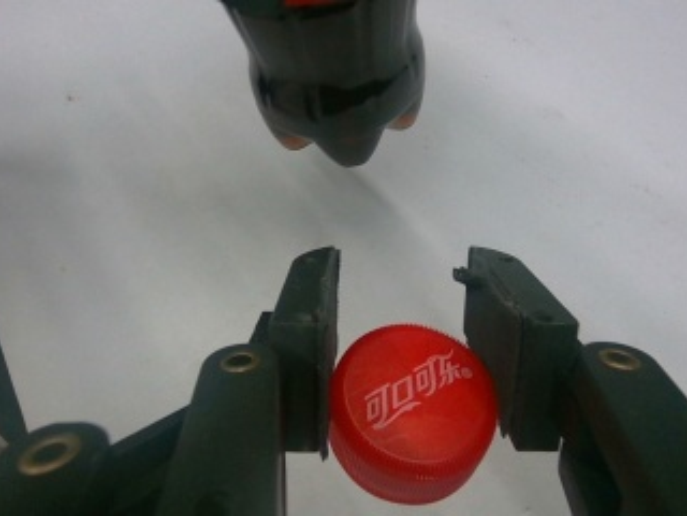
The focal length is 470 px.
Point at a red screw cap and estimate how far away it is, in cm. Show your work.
Location: (413, 413)
Edges: (334, 376), (485, 452)
Size in pixels = sqrt((485 - 334)**2 + (452 - 376)**2) = 169 px
Actual size ~ 2.8 cm
Distance from the camera = focal length * actual size / size in pixels = 470 * 2.8 / 169 = 7.8 cm
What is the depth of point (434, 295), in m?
0.19
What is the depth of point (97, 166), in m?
0.26
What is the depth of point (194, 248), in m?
0.23
